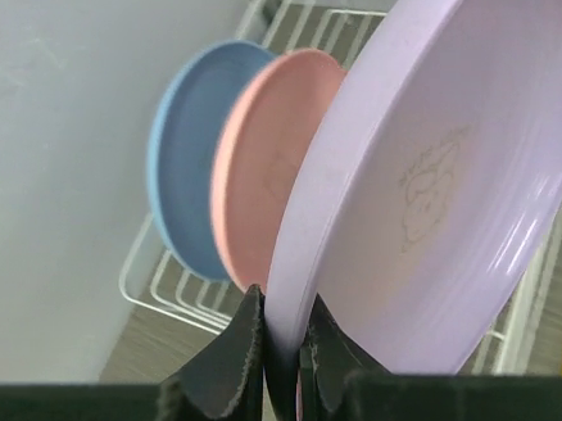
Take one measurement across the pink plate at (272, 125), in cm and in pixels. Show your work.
Physical size: about 16.1 cm
Opposite edges: (224, 263), (303, 50)
Size in pixels = sqrt((303 - 224)^2 + (263 - 50)^2) = 227 px
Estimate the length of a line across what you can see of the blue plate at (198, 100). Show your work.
Physical size: about 16.0 cm
Opposite edges: (178, 258), (223, 42)
Size in pixels = sqrt((223 - 178)^2 + (258 - 42)^2) = 221 px
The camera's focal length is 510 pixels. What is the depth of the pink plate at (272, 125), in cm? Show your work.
Distance from the camera = focal length * physical size / size in pixels = 510 * 16.1 / 227 = 36.2 cm
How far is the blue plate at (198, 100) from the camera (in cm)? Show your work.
Distance from the camera = focal length * physical size / size in pixels = 510 * 16.0 / 221 = 36.9 cm
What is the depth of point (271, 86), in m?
0.336
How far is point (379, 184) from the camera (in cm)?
15.2
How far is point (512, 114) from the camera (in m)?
0.201
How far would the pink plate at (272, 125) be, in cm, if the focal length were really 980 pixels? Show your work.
Distance from the camera = focal length * physical size / size in pixels = 980 * 16.1 / 227 = 69.5 cm
